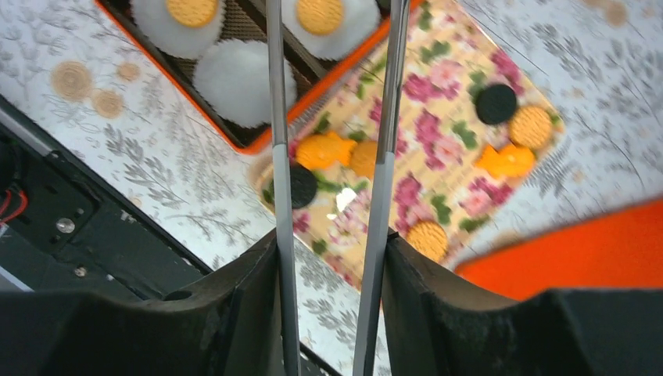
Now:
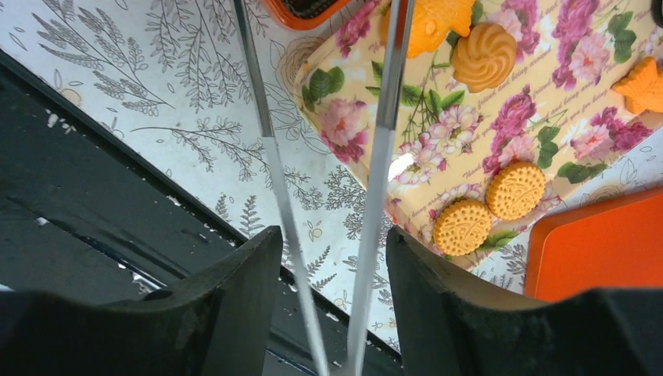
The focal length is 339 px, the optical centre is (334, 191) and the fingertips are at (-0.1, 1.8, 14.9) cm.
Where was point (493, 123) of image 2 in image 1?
[393, 197]
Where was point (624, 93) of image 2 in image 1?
[481, 167]
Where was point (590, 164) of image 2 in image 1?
[479, 218]
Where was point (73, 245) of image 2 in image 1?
[125, 293]
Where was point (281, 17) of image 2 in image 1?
[237, 149]
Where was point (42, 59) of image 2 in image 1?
[125, 184]
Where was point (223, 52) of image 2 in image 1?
[216, 170]
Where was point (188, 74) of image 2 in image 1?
[197, 184]
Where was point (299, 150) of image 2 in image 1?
[264, 223]
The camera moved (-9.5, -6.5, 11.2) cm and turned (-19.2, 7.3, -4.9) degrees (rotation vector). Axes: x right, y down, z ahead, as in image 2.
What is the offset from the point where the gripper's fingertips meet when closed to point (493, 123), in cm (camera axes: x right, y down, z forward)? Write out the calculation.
Same point in image 1: (393, 197)
Lens distortion: small
With the camera's turn undone = (393, 197) rotated by (19.2, -7.3, 4.9) degrees = (355, 84)
Disparity in x = 355 - 493 = -138 px
Pixels from centre = 355 - 334 = 21 px
Depth = (focal length × move right - pixels from centre × move ahead) / disparity = (339 × (-9.5) - 21 × 11.2) / (-138) = (-3220.5 - 235.2) / (-138) = -3455.7 / (-138) = 25.0 cm
Right of the camera = (x - centre x) × depth / focal length = (493 - 334) × 25.0 / 339 = 11.7 cm
Down from the camera = (y - centre y) × depth / focal length = (123 - 191) × 25.0 / 339 = -5.0 cm
Offset = (right, down, depth) - fingertips = (11.7, -5.0, 25.0) - (-0.1, 1.8, 14.9) = (11.8, -6.8, 10.1) cm
Between the fingers? no
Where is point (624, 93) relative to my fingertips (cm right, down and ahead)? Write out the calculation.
Same point in image 1: (481, 167)
Lens distortion: small
With the camera's turn undone = (481, 167) rotated by (19.2, -7.3, 4.9) degrees = (447, 61)
Disparity in x = 447 - 624 = -177 px
Pixels from centre = 447 - 334 = 113 px
Depth = (focal length × move right - pixels from centre × move ahead) / disparity = (339 × (-9.5) - 113 × 11.2) / (-177) = (-3220.5 - 1265.6) / (-177) = -4486.1 / (-177) = 25.3 cm
Right of the camera ≈ 21.9 cm
Down from the camera ≈ -7.5 cm
Offset = (right, down, depth) - fingertips = (21.9, -7.5, 25.3) - (-0.1, 1.8, 14.9) = (22.0, -9.3, 10.4) cm
Between the fingers? no
